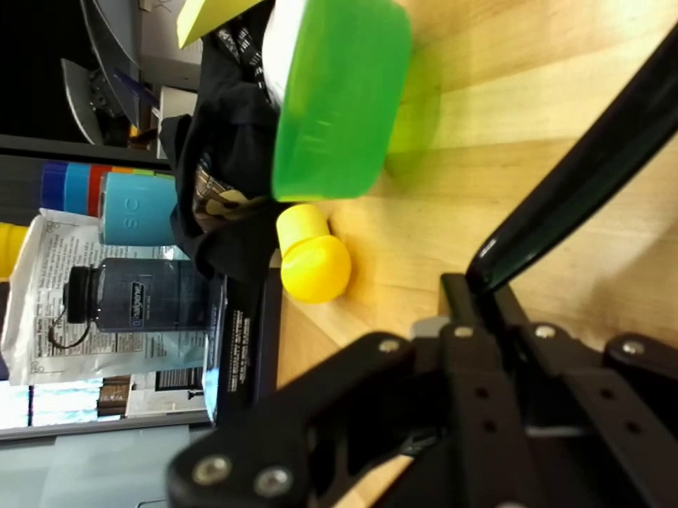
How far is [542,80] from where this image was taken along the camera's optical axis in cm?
18.2

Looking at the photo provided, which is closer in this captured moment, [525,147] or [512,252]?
[512,252]

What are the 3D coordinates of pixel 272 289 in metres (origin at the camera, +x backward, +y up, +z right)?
(-0.522, -0.035, -0.065)

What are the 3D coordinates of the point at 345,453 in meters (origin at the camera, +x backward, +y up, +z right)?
(-0.104, -0.040, 0.001)

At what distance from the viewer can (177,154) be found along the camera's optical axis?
0.54m

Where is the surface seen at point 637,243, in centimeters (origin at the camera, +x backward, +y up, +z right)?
(-14.2, 0.3, 8.6)

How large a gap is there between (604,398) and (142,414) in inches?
166.35

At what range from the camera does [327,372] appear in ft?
0.35

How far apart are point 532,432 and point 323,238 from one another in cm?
25.8

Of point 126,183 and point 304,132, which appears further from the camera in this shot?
point 126,183

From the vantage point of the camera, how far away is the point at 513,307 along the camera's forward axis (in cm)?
13.9

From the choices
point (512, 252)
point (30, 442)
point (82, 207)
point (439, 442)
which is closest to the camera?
point (439, 442)

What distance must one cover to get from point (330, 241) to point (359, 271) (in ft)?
0.09

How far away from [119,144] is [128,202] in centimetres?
61.8

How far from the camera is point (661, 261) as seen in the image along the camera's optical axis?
0.14m

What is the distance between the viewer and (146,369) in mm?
697

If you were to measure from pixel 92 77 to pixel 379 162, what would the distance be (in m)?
1.14

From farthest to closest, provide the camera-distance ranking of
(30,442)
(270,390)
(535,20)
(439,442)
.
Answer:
(30,442)
(270,390)
(535,20)
(439,442)

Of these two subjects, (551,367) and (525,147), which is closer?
(551,367)

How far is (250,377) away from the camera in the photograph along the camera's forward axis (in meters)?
0.54

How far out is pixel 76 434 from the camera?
348.3 centimetres

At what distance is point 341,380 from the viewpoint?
10.5cm

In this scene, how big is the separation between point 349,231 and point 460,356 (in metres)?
0.25
